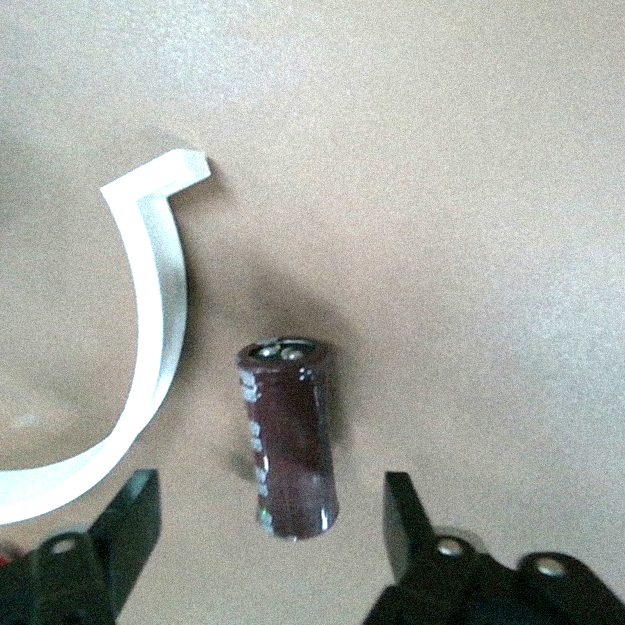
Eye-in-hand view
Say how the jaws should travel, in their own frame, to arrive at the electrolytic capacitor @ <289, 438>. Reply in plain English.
My fingers reach the electrolytic capacitor @ <289, 438> once I move 0.7 cm right, 2.7 cm up and 1.0 cm back.
